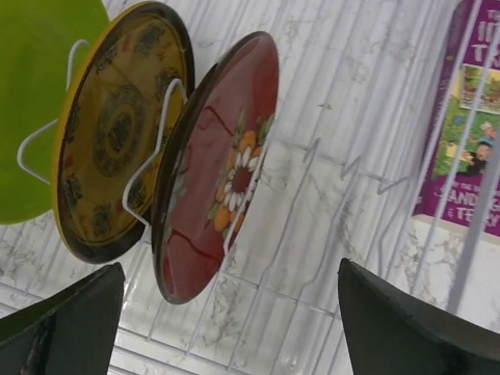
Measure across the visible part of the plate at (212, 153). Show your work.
Physical size ≈ 13.8 cm
Edge pixels: (171, 303), (245, 37)
Size in the image = √((245 − 171)² + (303 − 37)²) = 276 px
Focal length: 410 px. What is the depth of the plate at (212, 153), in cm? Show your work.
Distance from the camera = focal length × physical size / size in the image = 410 × 13.8 / 276 = 20.5 cm
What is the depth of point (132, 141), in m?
0.25
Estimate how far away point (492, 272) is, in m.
0.34
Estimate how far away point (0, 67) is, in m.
0.21
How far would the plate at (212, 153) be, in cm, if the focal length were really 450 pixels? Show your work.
Distance from the camera = focal length × physical size / size in the image = 450 × 13.8 / 276 = 22.5 cm
